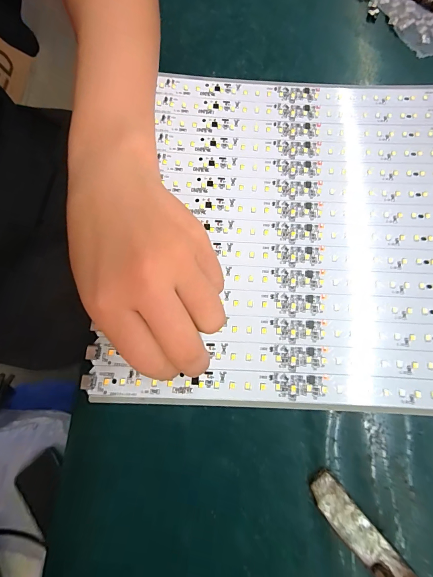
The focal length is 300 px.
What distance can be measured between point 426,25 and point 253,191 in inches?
8.76

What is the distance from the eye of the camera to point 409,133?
20.6cm

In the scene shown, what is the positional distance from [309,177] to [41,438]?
2.050 ft

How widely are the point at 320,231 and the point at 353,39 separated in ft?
0.630

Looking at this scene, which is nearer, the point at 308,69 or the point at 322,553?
the point at 322,553

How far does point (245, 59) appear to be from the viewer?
0.761 ft

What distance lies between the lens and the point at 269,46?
0.229 meters

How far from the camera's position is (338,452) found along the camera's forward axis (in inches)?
8.27

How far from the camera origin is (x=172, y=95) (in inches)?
8.69

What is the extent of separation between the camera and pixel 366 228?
0.685 ft

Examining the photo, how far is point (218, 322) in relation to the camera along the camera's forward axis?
167 mm

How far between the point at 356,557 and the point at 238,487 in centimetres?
7.7

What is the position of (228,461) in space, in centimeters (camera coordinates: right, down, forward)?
(1.0, 10.1, 21.5)

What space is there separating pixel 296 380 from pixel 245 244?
3.79 inches

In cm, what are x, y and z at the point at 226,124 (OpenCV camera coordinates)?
(0.9, -13.4, 21.9)

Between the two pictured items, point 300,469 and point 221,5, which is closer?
point 300,469

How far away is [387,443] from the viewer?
206 millimetres

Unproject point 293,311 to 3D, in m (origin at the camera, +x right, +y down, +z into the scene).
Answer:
(0.055, 0.012, 0.211)

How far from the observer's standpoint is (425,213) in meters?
0.203

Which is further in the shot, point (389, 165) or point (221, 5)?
point (221, 5)

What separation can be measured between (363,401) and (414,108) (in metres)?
0.227
